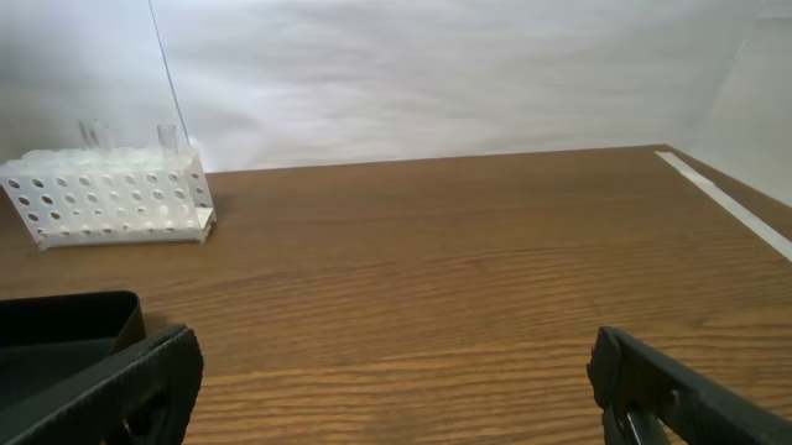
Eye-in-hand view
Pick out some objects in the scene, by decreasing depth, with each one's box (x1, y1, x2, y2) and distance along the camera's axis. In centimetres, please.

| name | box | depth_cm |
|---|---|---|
| white test tube rack | [0, 122, 215, 250] | 41.7 |
| black plastic bin | [0, 292, 145, 412] | 32.5 |

